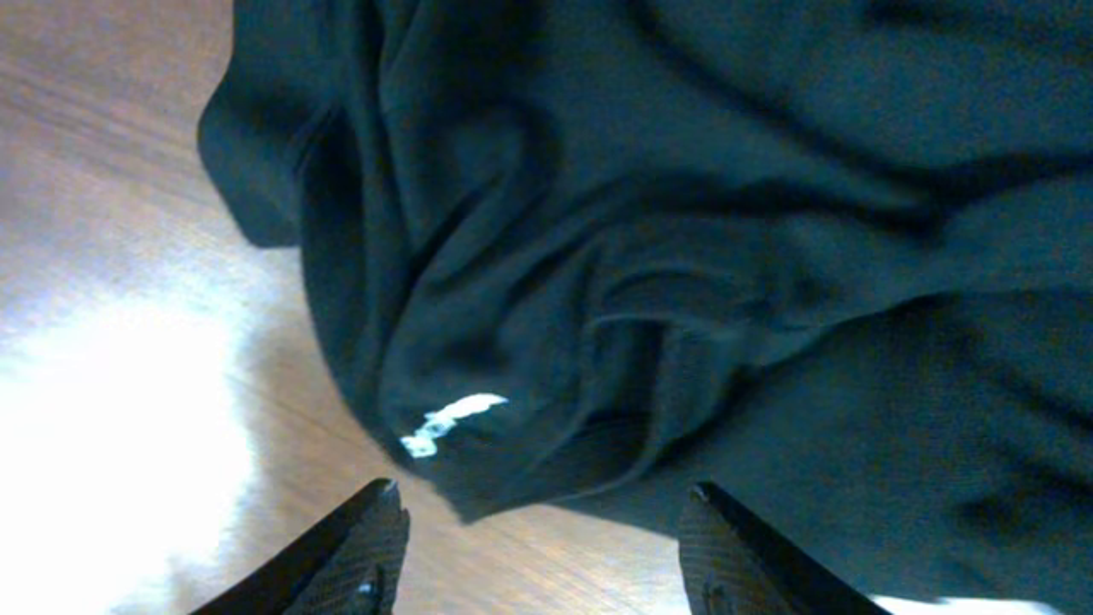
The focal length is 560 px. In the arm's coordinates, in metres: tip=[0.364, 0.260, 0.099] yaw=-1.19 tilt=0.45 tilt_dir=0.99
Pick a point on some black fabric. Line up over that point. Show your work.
Black fabric: at (571, 224)
Where the gripper would land: (615, 395)
Error right in the picture ≈ -0.013 m
Error up in the picture ≈ 0.055 m
Picture right, in the arm's axes = (cos(yaw), sin(yaw)) = (cos(-1.19), sin(-1.19)) = (0.372, -0.928)
Picture up, in the arm's axes = (-sin(yaw), cos(yaw)) = (0.928, 0.372)
Move = error right × picture right + error up × picture up = -0.013 × (0.372, -0.928) + 0.055 × (0.928, 0.372) = (0.046, 0.033) m
New position = tip + move = (0.364, 0.260) + (0.046, 0.033) = (0.410, 0.293) m
Length of the move = √(0.046² + 0.033²) = 0.057 m
Lined up before moving (within 0.02 m)? 0.057 ≥ 0.02, so no
